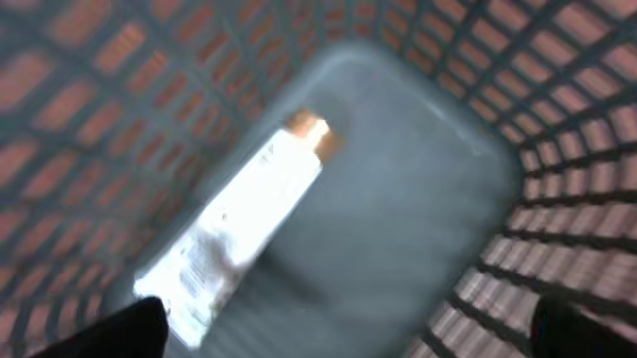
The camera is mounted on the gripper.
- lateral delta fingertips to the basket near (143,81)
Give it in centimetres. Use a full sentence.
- The side offset from the fingertips to the basket near (143,81) works out to 10.9 cm left.
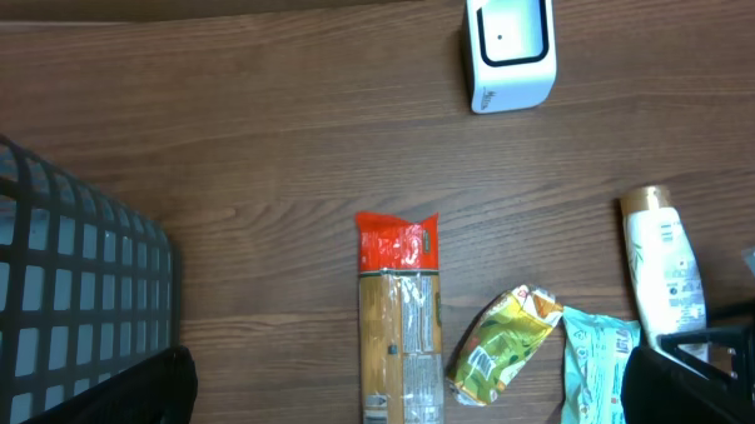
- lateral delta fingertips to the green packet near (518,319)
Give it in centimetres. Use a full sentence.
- The side offset from the fingertips to the green packet near (518,319) works out to 11.6 cm right.
